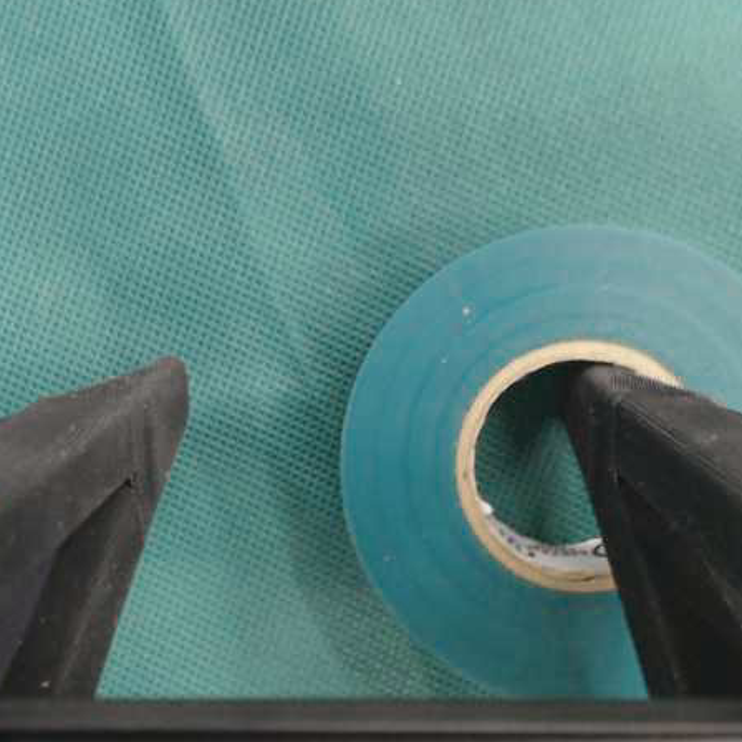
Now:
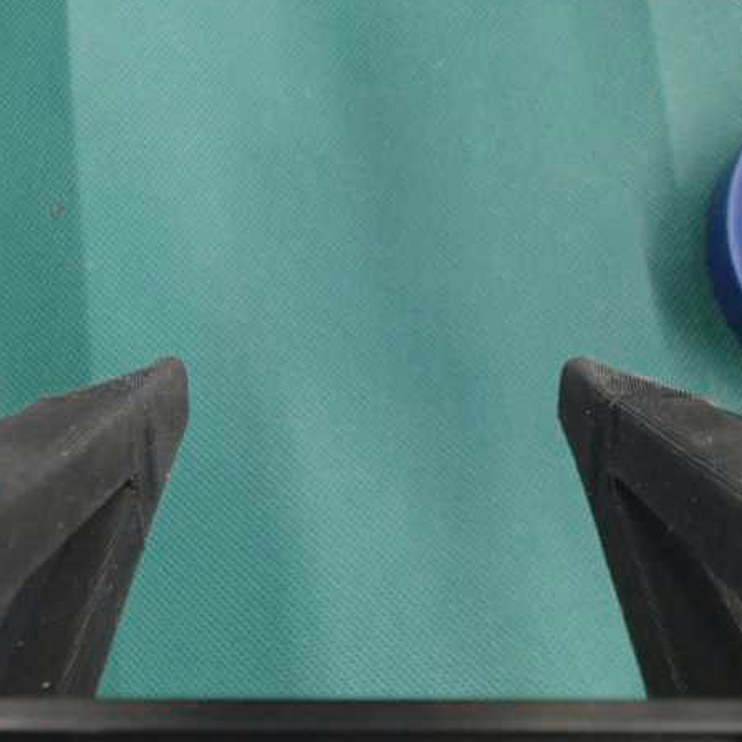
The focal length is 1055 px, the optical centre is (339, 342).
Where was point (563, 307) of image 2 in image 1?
out of view
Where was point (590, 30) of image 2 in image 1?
out of view
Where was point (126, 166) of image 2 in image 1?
out of view
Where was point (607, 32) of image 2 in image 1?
out of view
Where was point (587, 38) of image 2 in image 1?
out of view
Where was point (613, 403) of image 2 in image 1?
on the gripper
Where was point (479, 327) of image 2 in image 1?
out of view
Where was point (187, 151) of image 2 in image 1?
out of view
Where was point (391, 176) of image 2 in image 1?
out of view
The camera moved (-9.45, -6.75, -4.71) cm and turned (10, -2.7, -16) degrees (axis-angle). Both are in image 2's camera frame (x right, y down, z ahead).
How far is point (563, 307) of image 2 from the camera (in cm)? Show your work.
In image 1: out of view, so can't triangulate
Estimated depth ≈ 23.9 cm
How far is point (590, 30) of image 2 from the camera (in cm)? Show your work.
In image 1: out of view, so can't triangulate
Estimated depth ≈ 24.9 cm
